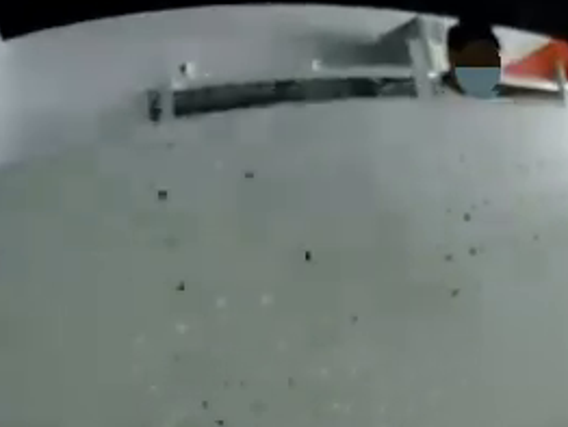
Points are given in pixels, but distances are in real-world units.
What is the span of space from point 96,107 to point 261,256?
266.2cm

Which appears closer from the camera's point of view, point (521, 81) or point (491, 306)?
point (491, 306)

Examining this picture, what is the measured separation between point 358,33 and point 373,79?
0.754 metres

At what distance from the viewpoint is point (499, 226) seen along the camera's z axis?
0.324m

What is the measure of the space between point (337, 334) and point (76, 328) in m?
0.154

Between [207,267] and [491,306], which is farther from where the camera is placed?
[491,306]

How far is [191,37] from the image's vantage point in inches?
110.16

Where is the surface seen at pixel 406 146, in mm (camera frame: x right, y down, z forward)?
(80, -46, 299)

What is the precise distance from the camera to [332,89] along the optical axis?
2782 mm

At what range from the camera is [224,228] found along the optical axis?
25.5 cm

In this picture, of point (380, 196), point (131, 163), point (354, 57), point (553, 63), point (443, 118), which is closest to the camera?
point (131, 163)

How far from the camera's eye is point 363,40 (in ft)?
10.549

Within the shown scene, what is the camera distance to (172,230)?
24.6 cm

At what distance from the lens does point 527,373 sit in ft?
1.064

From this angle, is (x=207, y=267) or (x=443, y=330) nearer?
(x=207, y=267)

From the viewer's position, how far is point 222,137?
0.850ft

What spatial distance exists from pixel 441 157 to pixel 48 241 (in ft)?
0.837

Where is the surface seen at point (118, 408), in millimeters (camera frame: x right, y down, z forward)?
(-96, 98, 225)

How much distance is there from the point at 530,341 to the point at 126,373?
30.6cm

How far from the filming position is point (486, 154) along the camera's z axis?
32.4cm

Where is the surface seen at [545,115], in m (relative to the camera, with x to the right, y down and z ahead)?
(0.221, -0.094, 0.353)

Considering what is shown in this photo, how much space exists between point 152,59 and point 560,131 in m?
2.737

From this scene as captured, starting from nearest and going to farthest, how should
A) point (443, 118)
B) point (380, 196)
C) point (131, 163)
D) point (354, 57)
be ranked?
point (131, 163) < point (380, 196) < point (443, 118) < point (354, 57)
